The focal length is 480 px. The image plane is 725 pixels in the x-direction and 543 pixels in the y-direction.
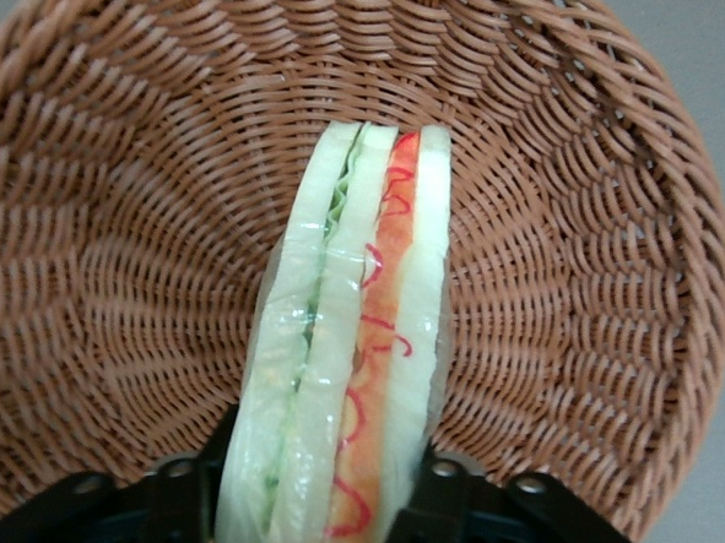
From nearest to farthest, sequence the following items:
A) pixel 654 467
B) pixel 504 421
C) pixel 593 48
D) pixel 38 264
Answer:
pixel 593 48 → pixel 654 467 → pixel 38 264 → pixel 504 421

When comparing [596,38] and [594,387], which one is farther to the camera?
[594,387]

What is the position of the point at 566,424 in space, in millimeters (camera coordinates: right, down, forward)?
(91, 68, 210)

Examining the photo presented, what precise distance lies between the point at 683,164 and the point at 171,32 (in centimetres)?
17.9

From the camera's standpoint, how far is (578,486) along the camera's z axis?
197 mm

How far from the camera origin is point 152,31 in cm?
16.7

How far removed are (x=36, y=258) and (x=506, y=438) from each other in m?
0.220

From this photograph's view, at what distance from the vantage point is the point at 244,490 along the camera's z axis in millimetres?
111

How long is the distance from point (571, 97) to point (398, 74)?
0.222ft

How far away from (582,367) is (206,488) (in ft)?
0.537

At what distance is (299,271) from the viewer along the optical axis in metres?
0.143

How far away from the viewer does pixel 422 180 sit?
15.8cm

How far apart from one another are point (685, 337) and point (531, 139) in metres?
0.092

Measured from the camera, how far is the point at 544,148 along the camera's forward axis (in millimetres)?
188

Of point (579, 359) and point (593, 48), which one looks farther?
point (579, 359)

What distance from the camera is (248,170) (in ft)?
0.665

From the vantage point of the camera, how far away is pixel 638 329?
0.182m

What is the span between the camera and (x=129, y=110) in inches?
7.47

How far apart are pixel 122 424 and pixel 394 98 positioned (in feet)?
0.640

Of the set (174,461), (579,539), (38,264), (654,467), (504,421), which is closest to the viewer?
(579,539)

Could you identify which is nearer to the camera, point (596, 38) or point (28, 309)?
point (596, 38)

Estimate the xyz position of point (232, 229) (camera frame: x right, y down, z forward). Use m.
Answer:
(-0.057, -0.018, 0.207)

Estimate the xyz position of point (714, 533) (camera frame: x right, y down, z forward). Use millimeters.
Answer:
(185, 138, 248)
